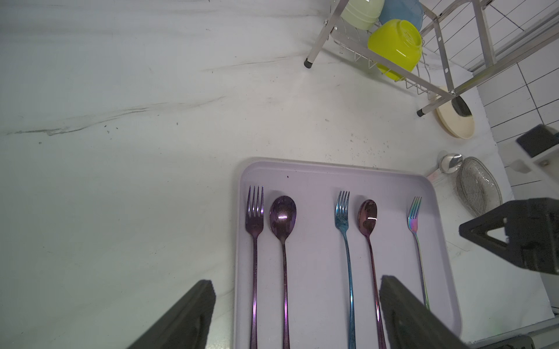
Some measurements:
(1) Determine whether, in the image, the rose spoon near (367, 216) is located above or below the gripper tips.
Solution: Above
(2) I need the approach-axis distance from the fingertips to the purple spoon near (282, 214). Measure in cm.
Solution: 14.7
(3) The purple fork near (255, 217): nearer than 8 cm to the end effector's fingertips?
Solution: Nope
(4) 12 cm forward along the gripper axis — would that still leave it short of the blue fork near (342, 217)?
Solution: Yep
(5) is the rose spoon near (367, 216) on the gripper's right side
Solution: Yep
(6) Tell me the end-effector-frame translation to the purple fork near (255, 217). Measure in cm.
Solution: left by 3.7, then down by 7.7, then forward by 14.3
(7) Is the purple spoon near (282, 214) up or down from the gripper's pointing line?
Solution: down
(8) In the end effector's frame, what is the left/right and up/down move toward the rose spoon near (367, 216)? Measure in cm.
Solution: right by 13.5, then down by 10.9
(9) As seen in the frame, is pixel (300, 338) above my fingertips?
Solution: Nope
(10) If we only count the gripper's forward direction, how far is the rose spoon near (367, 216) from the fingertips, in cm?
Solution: 18.6
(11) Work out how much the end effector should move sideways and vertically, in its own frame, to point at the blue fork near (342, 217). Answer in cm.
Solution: right by 9.4, then down by 11.0
